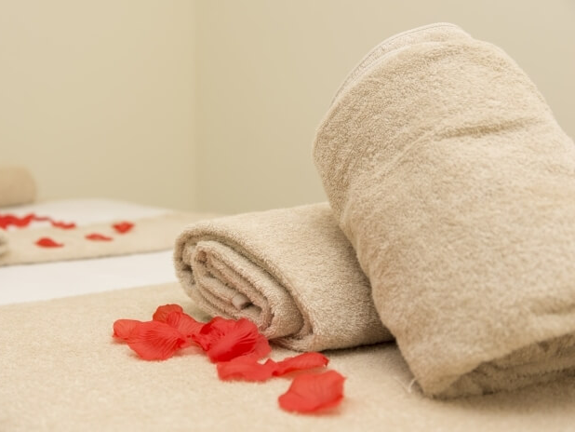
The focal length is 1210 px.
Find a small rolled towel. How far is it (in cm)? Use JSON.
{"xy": [282, 277], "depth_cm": 96.5}
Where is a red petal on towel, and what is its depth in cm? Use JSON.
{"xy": [233, 340], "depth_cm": 94.1}
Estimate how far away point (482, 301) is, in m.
0.821
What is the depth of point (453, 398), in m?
0.851
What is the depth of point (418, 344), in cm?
85.1
